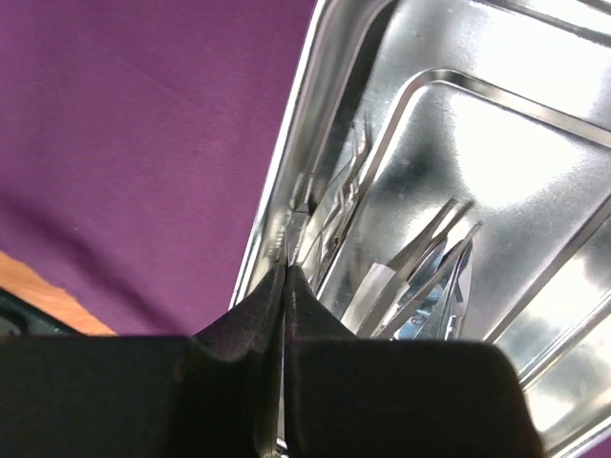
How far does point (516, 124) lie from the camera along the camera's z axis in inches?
5.60

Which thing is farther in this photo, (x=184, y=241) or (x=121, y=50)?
(x=184, y=241)

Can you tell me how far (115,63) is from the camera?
187 mm

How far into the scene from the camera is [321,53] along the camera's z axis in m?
0.126

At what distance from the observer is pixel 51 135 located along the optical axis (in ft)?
0.729

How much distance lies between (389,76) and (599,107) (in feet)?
0.249

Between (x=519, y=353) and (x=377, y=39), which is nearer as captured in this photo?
(x=377, y=39)

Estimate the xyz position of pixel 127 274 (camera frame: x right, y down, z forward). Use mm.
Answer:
(-121, 33, 255)

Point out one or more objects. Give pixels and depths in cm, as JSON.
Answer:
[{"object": "steel tray", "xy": [535, 143], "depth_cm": 14.3}]

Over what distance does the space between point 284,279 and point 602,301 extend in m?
0.143

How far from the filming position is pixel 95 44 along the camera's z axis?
0.186 metres

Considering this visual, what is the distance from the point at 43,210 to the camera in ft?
0.829

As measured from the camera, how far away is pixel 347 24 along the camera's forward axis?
13.5cm

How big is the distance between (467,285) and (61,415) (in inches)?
7.00

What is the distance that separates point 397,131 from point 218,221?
4.35 inches

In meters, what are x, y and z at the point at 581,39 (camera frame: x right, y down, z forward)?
(0.095, -0.064, 0.125)

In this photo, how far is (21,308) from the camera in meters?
0.336

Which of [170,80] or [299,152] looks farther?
[170,80]
